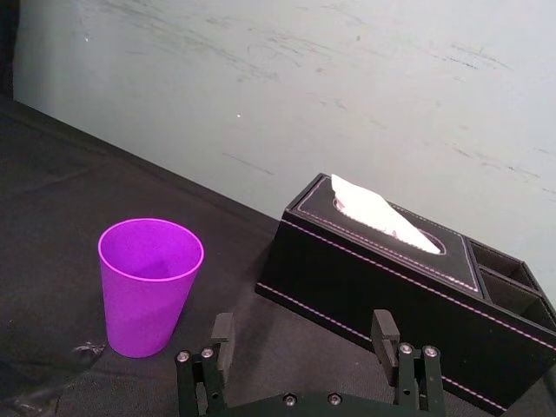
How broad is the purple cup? 0.054m
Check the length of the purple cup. 0.093m
